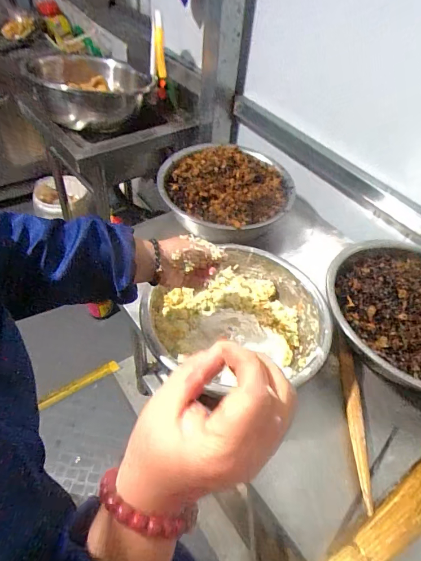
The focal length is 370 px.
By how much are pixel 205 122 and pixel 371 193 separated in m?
0.696

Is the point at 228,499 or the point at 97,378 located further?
the point at 97,378

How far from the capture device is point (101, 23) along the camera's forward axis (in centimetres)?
184.8

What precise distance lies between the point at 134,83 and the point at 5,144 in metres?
0.794

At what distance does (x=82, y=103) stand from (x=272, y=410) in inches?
50.89

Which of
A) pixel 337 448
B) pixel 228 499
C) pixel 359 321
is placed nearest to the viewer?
pixel 337 448

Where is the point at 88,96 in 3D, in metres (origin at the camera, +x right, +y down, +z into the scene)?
(-0.396, -0.597, 1.203)

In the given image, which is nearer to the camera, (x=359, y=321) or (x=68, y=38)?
(x=359, y=321)

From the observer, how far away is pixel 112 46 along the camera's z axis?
1.822m

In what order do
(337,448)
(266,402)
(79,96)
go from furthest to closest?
1. (79,96)
2. (337,448)
3. (266,402)

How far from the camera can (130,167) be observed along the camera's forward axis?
49.63 inches

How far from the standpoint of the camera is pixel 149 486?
224 mm

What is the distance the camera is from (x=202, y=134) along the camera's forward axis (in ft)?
4.125

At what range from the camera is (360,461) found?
601 mm

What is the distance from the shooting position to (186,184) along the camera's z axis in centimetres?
92.9

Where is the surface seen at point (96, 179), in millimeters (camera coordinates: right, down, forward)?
(-402, -358, 1311)

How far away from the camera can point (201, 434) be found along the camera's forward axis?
0.208m

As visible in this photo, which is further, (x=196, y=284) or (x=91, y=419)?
(x=91, y=419)

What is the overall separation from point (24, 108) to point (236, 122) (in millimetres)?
761

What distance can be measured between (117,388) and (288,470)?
939 millimetres

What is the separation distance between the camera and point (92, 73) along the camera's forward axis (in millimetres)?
1442

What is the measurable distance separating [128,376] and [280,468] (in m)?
0.981

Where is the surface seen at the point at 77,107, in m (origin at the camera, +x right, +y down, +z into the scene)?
(-0.448, -0.580, 1.246)
